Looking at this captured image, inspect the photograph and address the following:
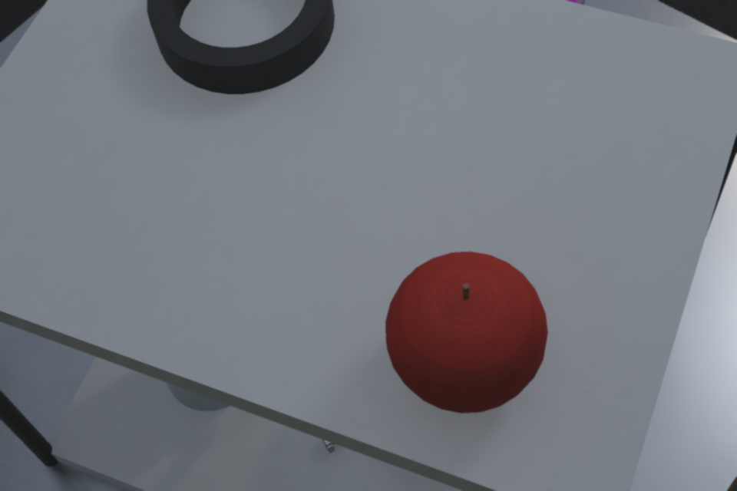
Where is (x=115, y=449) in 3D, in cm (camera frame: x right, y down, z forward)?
(-18.4, 14.8, 81.9)

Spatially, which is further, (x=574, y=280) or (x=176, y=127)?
(x=176, y=127)

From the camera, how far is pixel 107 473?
810 mm

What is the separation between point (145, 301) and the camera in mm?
554

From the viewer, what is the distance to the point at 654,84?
597 millimetres

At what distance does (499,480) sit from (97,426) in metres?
0.422

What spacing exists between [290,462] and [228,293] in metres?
0.284

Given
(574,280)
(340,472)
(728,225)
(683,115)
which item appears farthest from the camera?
(728,225)

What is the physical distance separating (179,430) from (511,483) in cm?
38.6

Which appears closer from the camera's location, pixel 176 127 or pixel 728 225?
pixel 176 127

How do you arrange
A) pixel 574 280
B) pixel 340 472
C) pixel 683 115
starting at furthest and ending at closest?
pixel 340 472 → pixel 683 115 → pixel 574 280

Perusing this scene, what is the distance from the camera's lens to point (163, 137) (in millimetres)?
603

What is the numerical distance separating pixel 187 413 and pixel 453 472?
1.220ft

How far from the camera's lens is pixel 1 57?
103.8cm

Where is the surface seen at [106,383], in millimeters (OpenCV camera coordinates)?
(-197, 104, 846)

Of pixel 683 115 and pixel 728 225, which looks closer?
pixel 683 115

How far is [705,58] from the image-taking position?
1.979ft

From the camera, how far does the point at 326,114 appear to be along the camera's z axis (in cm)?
60.3

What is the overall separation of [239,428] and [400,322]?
37.2 cm

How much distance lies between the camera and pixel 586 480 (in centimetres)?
49.3

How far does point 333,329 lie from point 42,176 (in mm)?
183

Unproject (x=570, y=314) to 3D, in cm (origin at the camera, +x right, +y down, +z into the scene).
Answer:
(9.6, 3.3, 53.4)

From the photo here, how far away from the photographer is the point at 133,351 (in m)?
0.541
